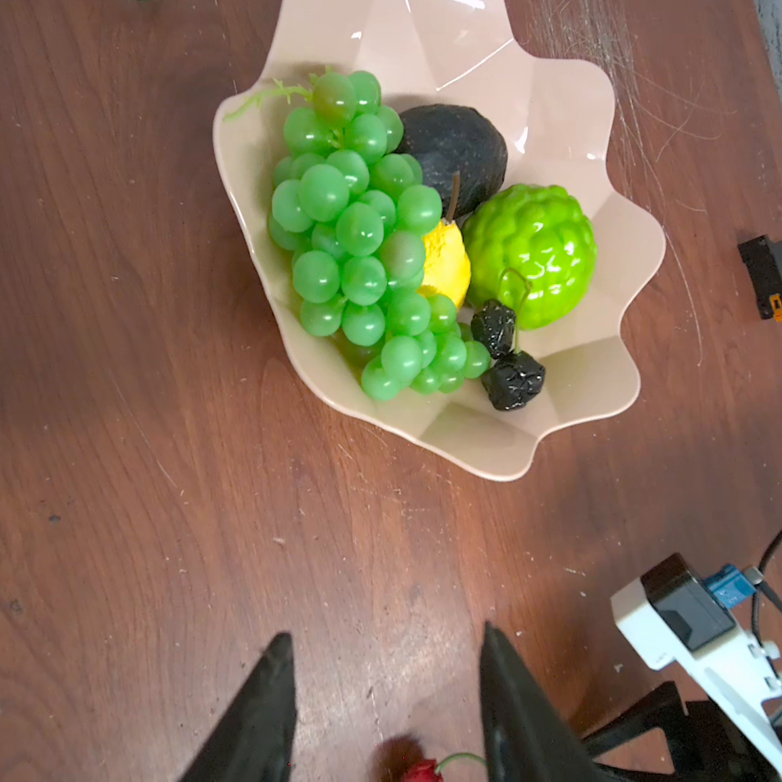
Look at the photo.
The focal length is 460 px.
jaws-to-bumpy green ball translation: 7.2cm right; 5.1cm up; 17.6cm forward
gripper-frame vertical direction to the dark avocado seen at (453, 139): up
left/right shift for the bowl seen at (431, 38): 2.6cm right
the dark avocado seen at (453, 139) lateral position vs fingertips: 3.4cm right
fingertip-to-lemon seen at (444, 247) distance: 17.3cm
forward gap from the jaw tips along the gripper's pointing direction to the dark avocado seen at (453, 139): 20.2cm
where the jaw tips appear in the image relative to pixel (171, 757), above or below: above
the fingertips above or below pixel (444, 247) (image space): below
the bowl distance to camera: 26.0cm
